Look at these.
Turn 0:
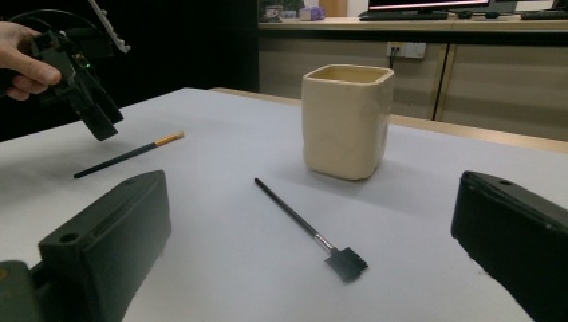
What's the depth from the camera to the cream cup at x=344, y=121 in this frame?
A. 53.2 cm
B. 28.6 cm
B.
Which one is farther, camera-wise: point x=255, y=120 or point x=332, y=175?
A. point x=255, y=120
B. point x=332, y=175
A.
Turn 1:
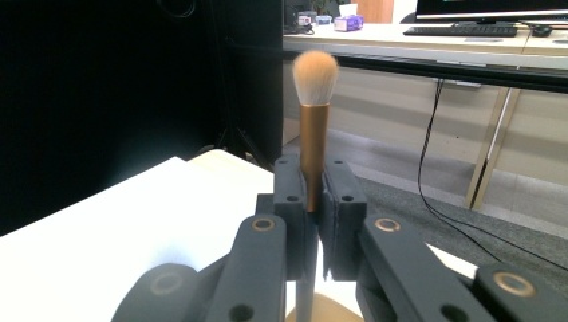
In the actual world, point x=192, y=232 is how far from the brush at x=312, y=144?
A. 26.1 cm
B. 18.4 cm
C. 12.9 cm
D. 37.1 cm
D.
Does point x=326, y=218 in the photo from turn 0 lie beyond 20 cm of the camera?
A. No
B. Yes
B.
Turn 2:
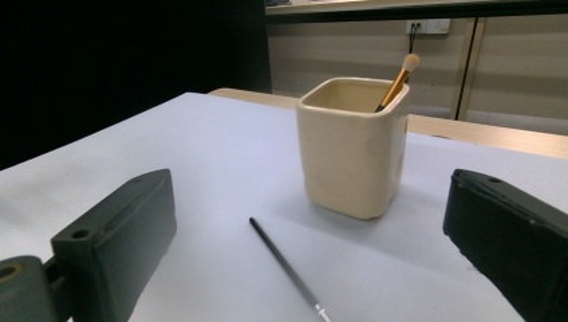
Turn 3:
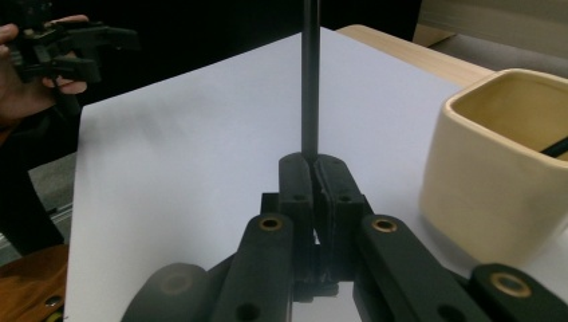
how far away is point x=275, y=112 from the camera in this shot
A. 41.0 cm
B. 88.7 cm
A.
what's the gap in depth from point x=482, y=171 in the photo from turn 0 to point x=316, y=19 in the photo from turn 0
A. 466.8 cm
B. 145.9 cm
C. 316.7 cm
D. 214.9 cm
B.
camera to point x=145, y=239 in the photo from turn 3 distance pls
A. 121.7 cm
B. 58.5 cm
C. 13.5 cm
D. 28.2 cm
D.
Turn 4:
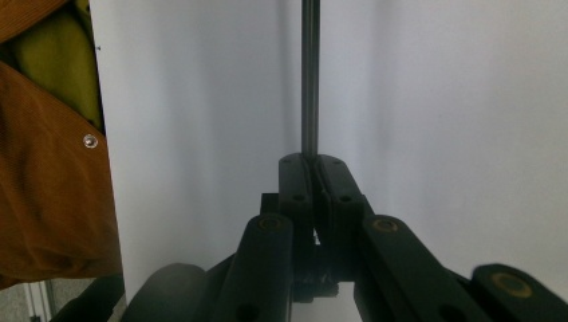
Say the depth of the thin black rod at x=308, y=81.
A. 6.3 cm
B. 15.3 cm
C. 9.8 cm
C.
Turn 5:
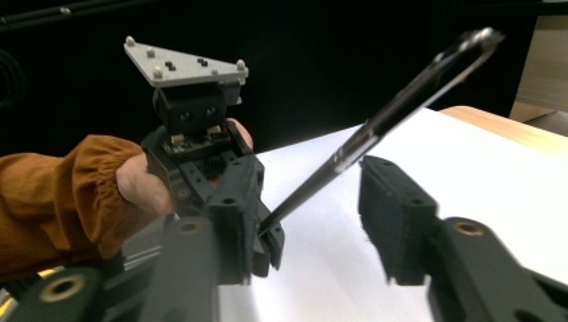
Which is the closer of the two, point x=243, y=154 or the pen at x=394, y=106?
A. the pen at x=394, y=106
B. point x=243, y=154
A.
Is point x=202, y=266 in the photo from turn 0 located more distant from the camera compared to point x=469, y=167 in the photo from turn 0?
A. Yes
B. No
B.
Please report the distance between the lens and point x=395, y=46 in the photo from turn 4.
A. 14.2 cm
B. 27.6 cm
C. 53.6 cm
A.
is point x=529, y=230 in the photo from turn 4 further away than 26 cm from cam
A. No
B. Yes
A.
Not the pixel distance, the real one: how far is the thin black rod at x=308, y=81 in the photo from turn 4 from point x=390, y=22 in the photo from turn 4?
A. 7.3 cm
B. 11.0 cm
A.
